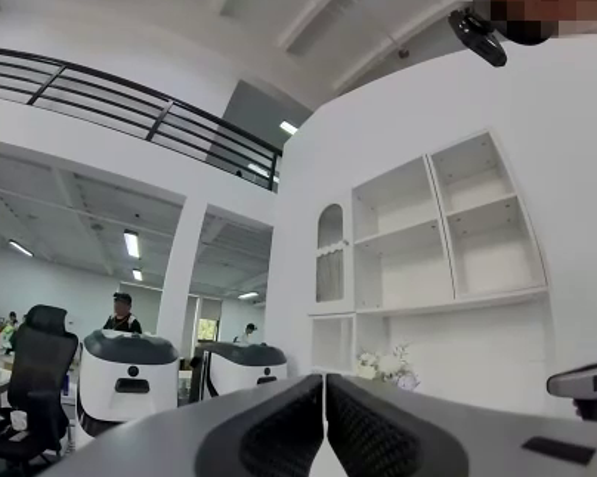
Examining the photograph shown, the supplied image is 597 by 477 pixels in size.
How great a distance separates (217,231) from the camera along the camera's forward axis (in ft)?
9.099

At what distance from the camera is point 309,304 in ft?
3.558

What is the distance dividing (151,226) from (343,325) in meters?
3.051

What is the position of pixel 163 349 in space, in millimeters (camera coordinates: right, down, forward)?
(-739, 571, 1019)

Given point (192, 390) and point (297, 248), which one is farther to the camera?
point (297, 248)

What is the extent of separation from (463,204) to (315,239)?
2.506 ft

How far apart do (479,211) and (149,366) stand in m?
1.575

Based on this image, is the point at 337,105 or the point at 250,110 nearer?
the point at 337,105

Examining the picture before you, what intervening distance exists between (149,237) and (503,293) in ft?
12.977

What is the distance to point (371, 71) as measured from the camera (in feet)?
12.943

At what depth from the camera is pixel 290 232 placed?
7.016ft

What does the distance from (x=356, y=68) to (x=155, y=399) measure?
5582 mm

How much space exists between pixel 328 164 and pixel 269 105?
2734mm

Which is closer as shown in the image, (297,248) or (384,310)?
(384,310)

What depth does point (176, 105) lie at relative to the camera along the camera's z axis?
2391 millimetres

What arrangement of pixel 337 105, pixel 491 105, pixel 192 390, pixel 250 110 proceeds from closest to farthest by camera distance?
pixel 491 105, pixel 192 390, pixel 337 105, pixel 250 110

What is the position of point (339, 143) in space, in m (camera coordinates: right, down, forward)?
(0.348, -0.847, 1.915)

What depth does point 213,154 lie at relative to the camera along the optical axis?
2559mm

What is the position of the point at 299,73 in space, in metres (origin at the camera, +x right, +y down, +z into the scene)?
(-0.038, -3.265, 3.960)

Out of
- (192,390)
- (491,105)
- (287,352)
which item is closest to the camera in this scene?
(491,105)

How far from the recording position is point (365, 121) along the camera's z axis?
5.607 feet

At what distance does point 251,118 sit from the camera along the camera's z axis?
408.8 centimetres

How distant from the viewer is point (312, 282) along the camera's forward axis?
1121 millimetres
